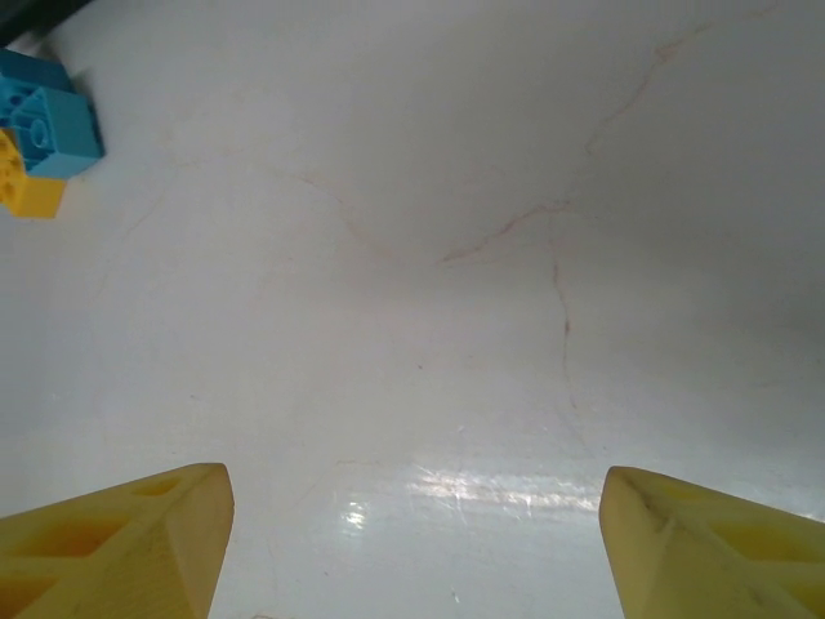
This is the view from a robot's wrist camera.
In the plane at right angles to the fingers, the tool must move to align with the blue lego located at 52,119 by 0.165 metres to the left and 0.047 metres up.
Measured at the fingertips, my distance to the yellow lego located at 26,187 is 0.268 metres.
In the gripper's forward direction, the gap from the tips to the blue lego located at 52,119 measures 0.171 metres.
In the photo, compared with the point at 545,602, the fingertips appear higher.
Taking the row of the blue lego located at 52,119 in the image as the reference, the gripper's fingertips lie below it.
